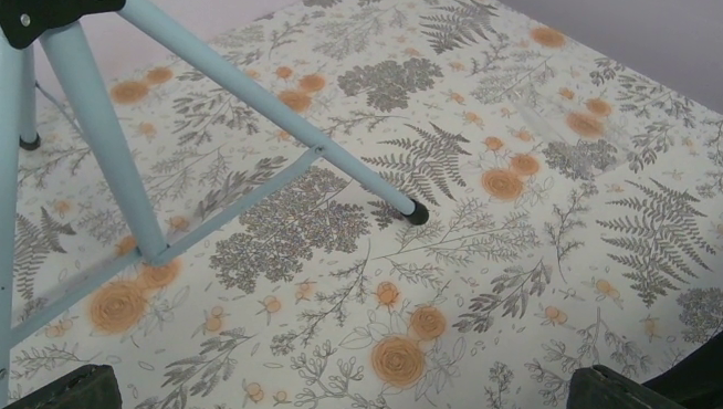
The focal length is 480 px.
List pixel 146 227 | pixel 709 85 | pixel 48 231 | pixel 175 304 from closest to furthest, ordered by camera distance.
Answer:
pixel 146 227, pixel 175 304, pixel 48 231, pixel 709 85

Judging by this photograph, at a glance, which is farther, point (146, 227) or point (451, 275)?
point (451, 275)

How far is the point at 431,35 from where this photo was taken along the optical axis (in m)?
0.634

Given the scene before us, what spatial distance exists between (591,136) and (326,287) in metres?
0.345

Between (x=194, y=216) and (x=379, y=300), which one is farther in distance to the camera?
(x=194, y=216)

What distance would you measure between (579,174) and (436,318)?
234mm

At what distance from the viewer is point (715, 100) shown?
62.4 cm

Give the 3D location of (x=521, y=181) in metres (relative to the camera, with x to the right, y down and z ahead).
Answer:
(0.157, -0.022, 0.483)

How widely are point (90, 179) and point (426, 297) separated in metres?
0.327

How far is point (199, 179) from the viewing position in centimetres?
44.7

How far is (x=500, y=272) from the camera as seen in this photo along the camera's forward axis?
414 mm

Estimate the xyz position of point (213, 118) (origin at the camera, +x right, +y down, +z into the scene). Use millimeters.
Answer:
(-157, -91, 501)

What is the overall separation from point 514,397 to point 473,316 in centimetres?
6.6

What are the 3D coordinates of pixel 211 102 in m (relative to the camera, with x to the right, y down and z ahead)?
(-0.164, -0.112, 0.518)

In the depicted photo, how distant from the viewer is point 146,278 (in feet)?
1.237

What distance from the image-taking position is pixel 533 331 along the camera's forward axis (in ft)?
1.251

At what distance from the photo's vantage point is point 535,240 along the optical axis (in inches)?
17.29

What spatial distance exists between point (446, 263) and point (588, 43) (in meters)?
0.467

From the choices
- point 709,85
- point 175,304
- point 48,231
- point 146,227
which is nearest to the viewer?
point 146,227

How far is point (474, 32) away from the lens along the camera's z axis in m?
0.650

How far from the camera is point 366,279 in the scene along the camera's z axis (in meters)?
0.397

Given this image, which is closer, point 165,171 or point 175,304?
point 175,304

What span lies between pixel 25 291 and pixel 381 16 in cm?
52.7
